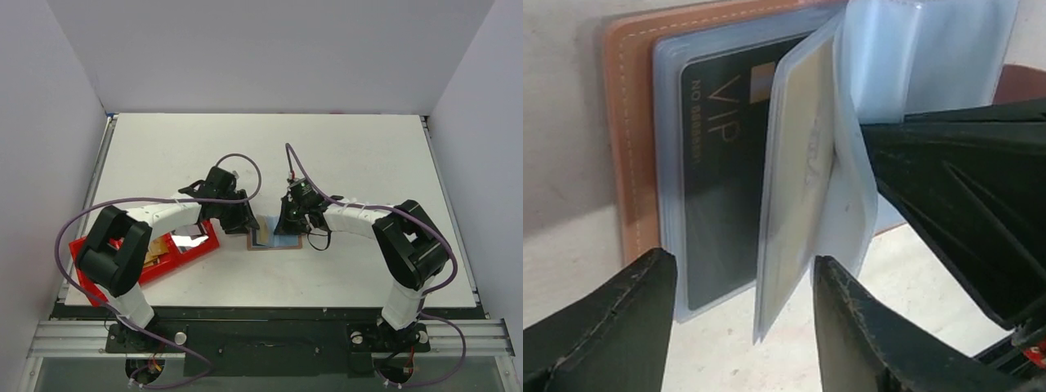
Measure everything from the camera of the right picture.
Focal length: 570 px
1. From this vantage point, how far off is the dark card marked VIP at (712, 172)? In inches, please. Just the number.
7
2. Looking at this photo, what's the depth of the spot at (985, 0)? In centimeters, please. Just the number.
20
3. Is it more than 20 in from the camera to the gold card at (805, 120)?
nope
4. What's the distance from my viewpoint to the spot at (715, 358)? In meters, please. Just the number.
0.23
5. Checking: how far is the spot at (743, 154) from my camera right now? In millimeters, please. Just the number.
174
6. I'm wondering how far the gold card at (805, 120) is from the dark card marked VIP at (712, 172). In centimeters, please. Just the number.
3
